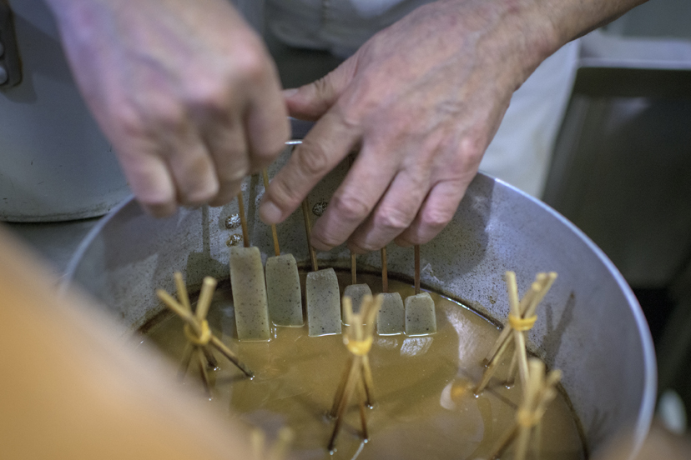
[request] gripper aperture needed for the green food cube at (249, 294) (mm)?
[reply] 26
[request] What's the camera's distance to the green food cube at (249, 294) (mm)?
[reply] 552
